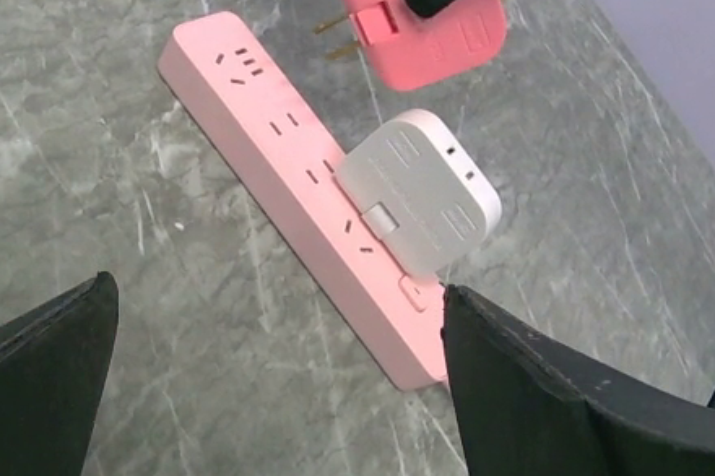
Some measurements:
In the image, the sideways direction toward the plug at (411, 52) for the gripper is right.
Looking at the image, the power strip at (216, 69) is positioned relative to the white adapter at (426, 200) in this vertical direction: up.
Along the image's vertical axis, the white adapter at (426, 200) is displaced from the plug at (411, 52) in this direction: down.
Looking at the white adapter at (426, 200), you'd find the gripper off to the left in this shot.
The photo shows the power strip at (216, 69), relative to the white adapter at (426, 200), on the left.
